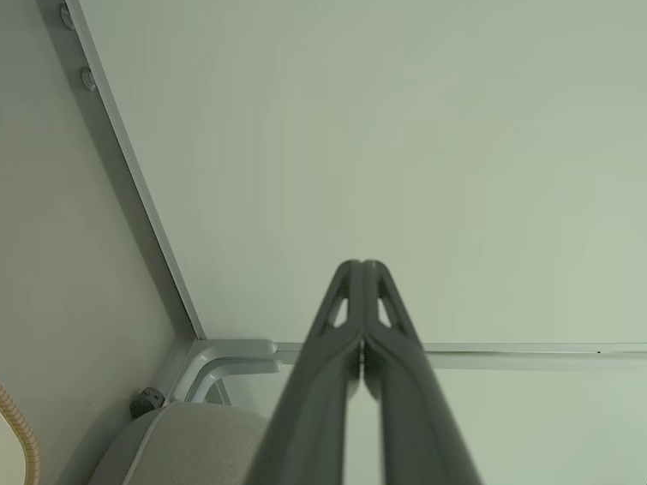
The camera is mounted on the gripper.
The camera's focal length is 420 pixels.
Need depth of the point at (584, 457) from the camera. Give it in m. 0.961 meters
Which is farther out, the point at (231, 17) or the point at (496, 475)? the point at (496, 475)
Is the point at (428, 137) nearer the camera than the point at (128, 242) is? yes
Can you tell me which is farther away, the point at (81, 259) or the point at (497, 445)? the point at (497, 445)
